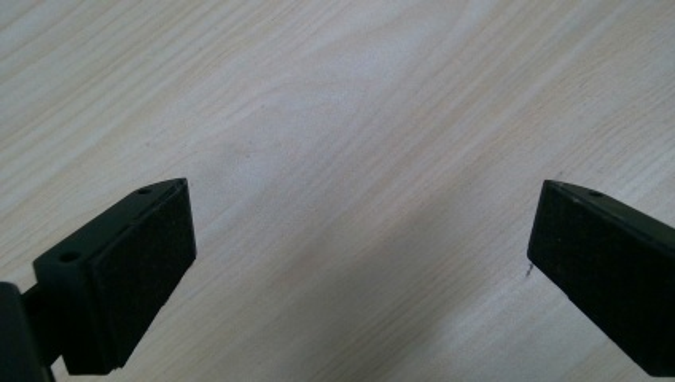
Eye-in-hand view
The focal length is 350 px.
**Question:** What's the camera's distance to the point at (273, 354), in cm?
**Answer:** Approx. 13.2 centimetres.

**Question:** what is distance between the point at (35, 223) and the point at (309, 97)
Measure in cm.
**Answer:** Approx. 13.0 centimetres.

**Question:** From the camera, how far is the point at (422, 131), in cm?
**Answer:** Approx. 13.8 centimetres.

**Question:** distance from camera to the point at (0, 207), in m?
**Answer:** Approx. 0.151 metres.

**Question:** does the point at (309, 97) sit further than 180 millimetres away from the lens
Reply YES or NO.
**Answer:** NO.

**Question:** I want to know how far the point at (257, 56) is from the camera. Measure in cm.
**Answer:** Approx. 14.9 centimetres.

